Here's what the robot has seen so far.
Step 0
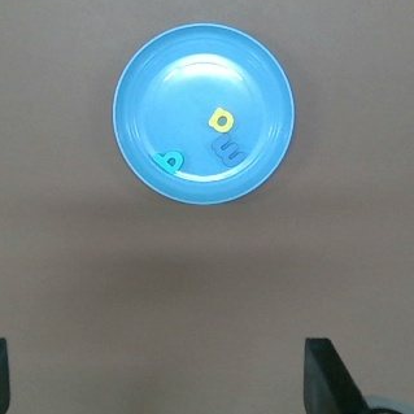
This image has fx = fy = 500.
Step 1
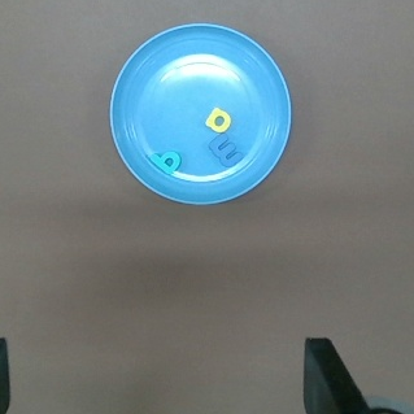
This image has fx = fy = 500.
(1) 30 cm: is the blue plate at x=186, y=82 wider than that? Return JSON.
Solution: {"estimate": false}
